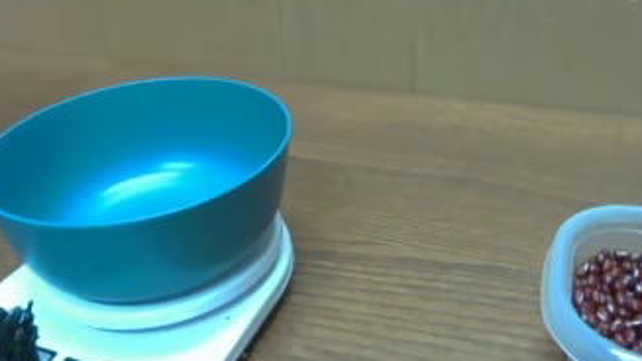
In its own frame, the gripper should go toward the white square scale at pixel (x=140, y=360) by 4.1 inches to the left and 6.7 inches down.
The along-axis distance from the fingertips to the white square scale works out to 6.3 inches.
